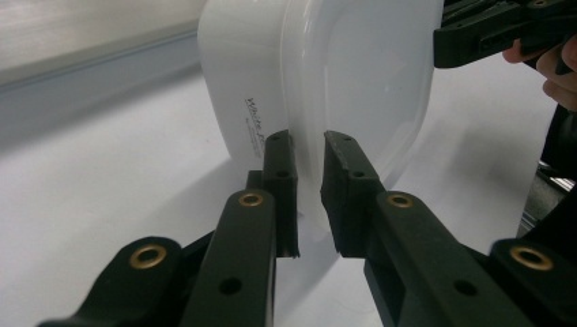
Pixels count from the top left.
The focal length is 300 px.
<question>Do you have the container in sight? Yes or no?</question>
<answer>Yes.</answer>
